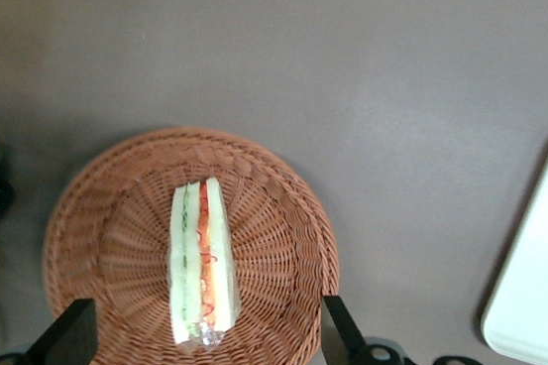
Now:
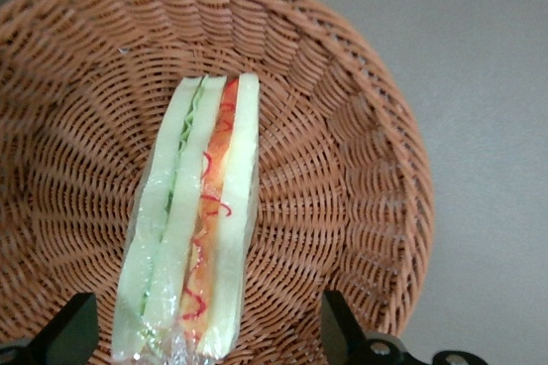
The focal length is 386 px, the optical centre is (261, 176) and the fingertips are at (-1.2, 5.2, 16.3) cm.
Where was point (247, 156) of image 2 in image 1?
[219, 227]
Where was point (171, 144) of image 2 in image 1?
[179, 230]
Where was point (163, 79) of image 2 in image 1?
[165, 190]
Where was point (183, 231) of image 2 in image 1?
[195, 275]
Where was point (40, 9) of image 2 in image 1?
[94, 178]
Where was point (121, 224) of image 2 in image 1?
[161, 279]
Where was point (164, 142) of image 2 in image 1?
[175, 230]
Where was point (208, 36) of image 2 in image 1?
[184, 160]
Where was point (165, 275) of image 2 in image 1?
[192, 298]
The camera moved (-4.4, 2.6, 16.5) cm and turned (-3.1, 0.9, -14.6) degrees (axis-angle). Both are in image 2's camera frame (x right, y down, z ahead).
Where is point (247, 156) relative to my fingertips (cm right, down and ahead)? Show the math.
In image 1: (219, 227)
Lens distortion: small
With the camera's turn undone = (219, 227) rotated by (3.1, -0.9, 14.6) degrees = (204, 193)
Parallax in x = 204 − 247 = -43 px
Pixels from centre = 204 − 261 = -57 px
Depth = (focal length × move right − pixels from centre × move ahead) / parallax = (386 × (-4.4) − (-57) × 16.5) / (-43) = (-1698.4 − (-940.5)) / (-43) = -757.9 / (-43) = 17.6 cm
Right of the camera = (x − centre x) × depth / focal length = (247 − 261) × 17.6 / 386 = -0.6 cm
Down from the camera = (y − centre y) × depth / focal length = (156 − 176) × 17.6 / 386 = -0.9 cm
From the fingertips = (right, down, depth) − fingertips = (-0.6, -0.9, 17.6) − (-1.2, 5.2, 16.3) = (0.6, -6.1, 1.3) cm
Between the fingers? no
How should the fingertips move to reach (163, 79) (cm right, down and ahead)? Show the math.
In image 1: (165, 190)
Lens distortion: small
With the camera's turn undone = (165, 190) rotated by (3.1, -0.9, 14.6) degrees = (161, 144)
Parallax in y = 144 − 79 = 65 px
Pixels from centre = 144 − 176 = -32 px
Depth = (focal length × move down − pixels from centre × move ahead) / parallax = (386 × 2.6 − (-32) × 16.5) / 65 = (1003.6 − (-528)) / 65 = 1531.6 / 65 = 23.6 cm
Right of the camera = (x − centre x) × depth / focal length = (163 − 261) × 23.6 / 386 = -6.0 cm
Down from the camera = (y − centre y) × depth / focal length = (79 − 176) × 23.6 / 386 = -5.9 cm
From the fingertips = (right, down, depth) − fingertips = (-6.0, -5.9, 23.6) − (-1.2, 5.2, 16.3) = (-4.8, -11.1, 7.3) cm
Between the fingers? no
